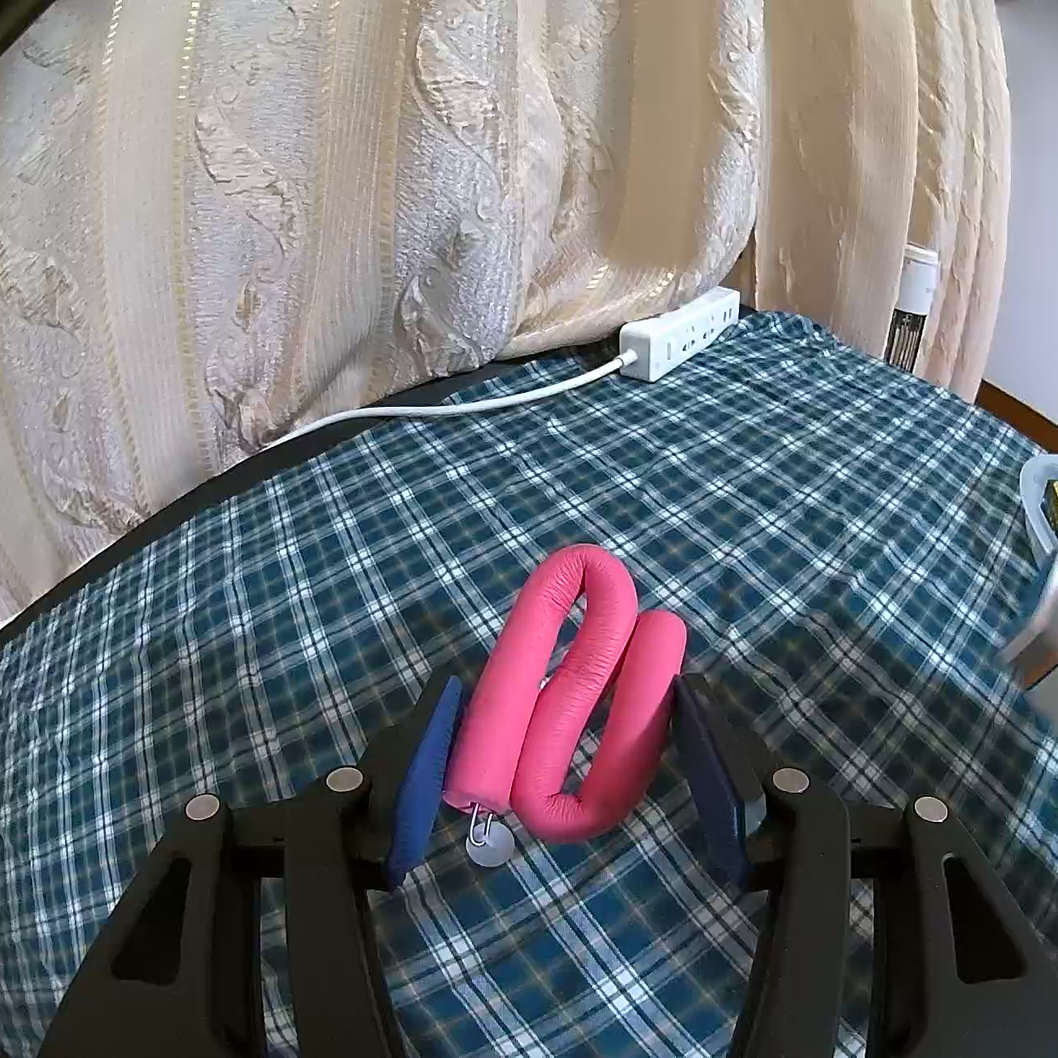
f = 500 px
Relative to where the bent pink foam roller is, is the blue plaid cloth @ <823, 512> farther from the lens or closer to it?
farther

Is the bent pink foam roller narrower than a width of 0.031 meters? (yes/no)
no

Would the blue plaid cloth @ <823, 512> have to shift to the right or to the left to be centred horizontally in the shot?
left

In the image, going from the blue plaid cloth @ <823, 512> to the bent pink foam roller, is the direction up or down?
down

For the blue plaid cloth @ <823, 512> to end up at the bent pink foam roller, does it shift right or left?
left

